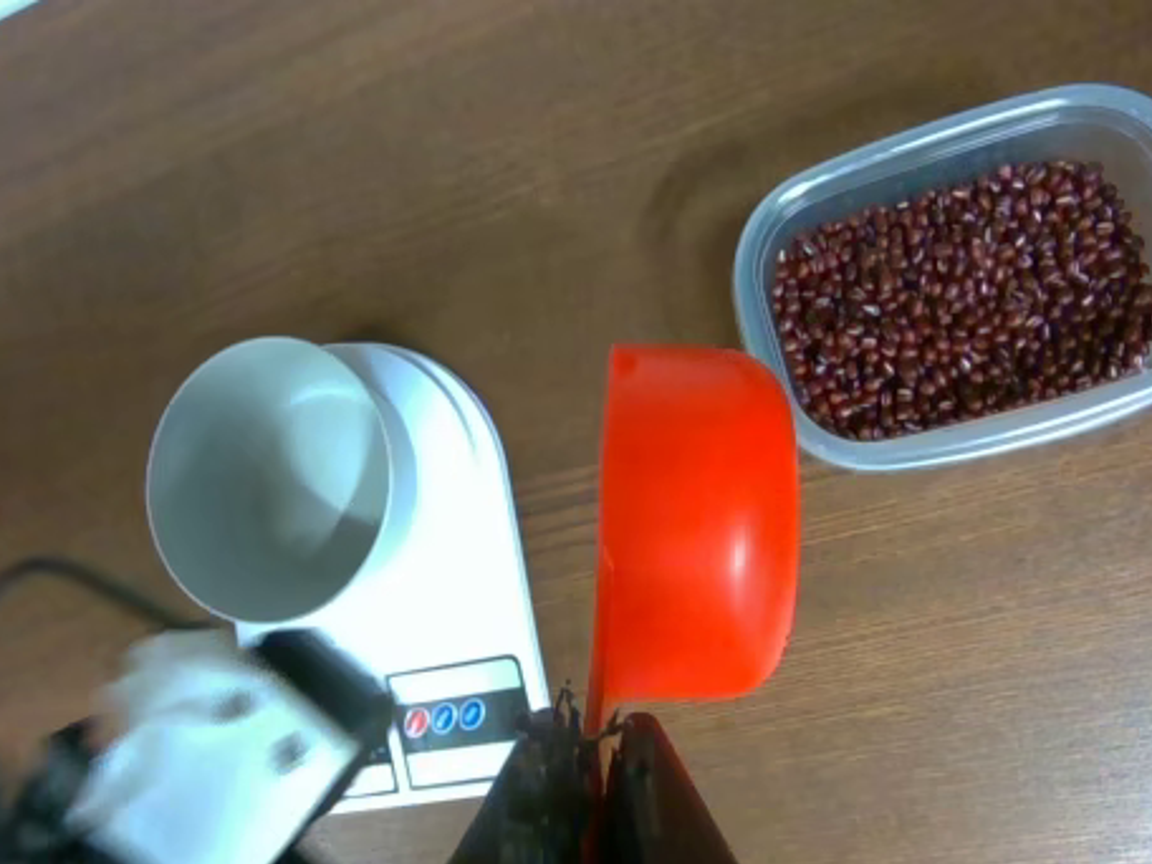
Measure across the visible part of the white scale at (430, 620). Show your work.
Real span ~ 21.6 cm
Edge pixels: (375, 343), (449, 800)
Span in the image = sqrt((449 - 375)**2 + (800 - 343)**2) = 463 px
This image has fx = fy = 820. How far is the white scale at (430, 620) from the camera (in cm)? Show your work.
Distance from the camera = focal length * real span / span in the image = 820 * 21.6 / 463 = 38.3 cm
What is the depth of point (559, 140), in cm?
41.6
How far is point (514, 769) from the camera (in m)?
0.077
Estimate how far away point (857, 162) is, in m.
0.302
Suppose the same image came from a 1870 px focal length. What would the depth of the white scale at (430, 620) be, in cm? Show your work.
Distance from the camera = focal length * real span / span in the image = 1870 * 21.6 / 463 = 87.2 cm
